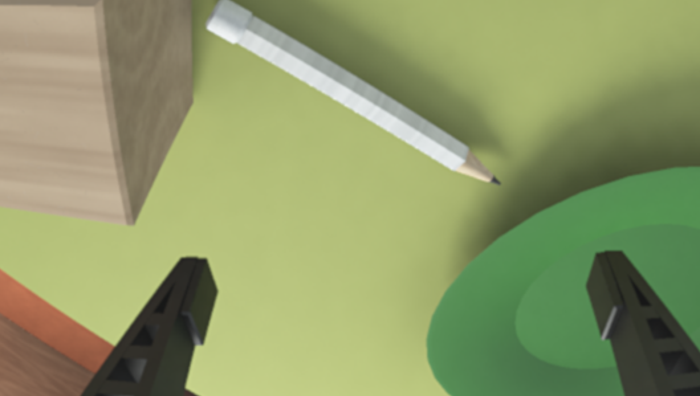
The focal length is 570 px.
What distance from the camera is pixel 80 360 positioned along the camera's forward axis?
185.2 cm

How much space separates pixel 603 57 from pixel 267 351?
0.199 meters

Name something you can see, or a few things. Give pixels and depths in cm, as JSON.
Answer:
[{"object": "pencil", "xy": [342, 88], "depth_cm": 15.8}, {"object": "plate", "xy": [682, 243], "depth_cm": 19.7}, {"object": "block", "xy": [53, 64], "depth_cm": 10.0}]

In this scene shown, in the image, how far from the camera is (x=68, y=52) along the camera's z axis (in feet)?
0.324

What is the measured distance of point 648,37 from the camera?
14.8 cm

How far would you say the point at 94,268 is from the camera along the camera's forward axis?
232mm

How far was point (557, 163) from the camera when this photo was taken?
0.182 m

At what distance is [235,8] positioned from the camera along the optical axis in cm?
14.6

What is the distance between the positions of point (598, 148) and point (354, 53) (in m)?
0.087

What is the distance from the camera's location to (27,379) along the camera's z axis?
1.662 m

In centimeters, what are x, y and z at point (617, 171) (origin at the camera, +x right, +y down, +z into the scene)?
(9.3, -1.0, 18.2)

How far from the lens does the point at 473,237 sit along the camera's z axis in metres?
0.207

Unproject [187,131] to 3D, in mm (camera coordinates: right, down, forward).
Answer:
(-54, -22, 182)
